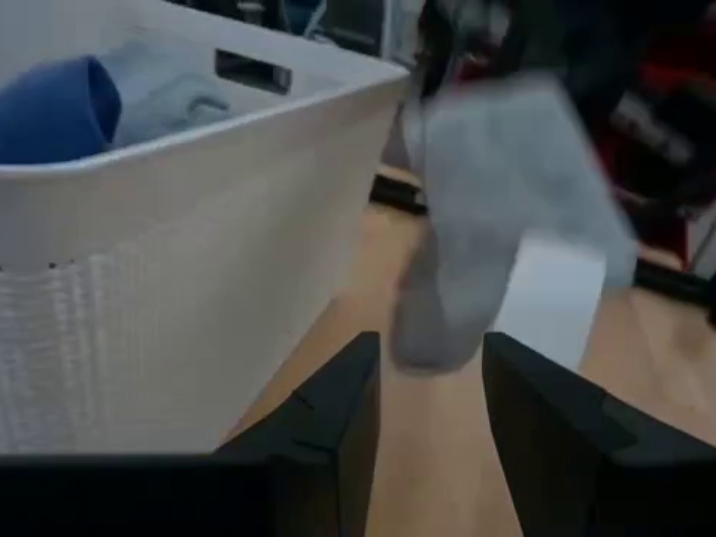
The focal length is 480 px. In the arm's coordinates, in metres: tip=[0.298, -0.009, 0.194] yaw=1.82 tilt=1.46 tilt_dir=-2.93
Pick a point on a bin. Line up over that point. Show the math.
Bin: pixel (87, 269)
Spot straight below the gripper: below the image
Error right in the image: about -0.090 m
Error up in the image: about 0.025 m
Image right, in the arm's axes = (cos(yaw), sin(yaw)) = (cos(1.82), sin(1.82)) = (-0.247, 0.969)
Image up, in the arm's axes = (-sin(yaw), cos(yaw)) = (-0.969, -0.247)
Move = error right * image right + error up * image up = -0.090 * (-0.247, 0.969) + 0.025 * (-0.969, -0.247) = (-0.002, -0.093) m
New position = tip + move = (0.298, -0.009) + (-0.002, -0.093) = (0.296, -0.102) m
Distance to move = sqrt((-0.002)^2 + (-0.093)^2) = 0.093 m
Lined up before moving (within 0.02 m)? 0.093 >= 0.02, so no
